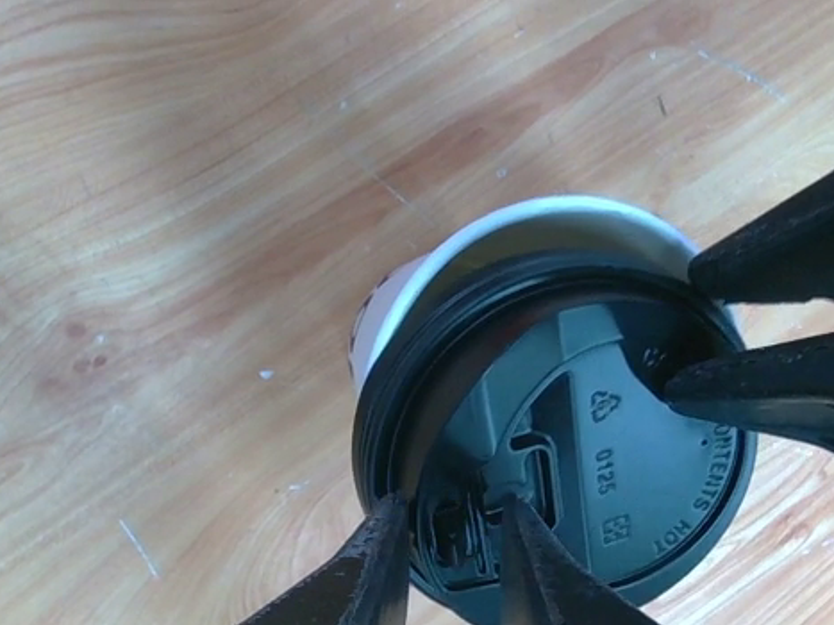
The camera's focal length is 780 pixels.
Tell me whether the jaws would still fall short of the black lid at 513,406 once pushed 3 centimeters along their axis.
A. No
B. Yes
A. No
Which way, and how far, should the hand shift sideways to be centered on the black lid at 513,406?
right 1.1 centimeters
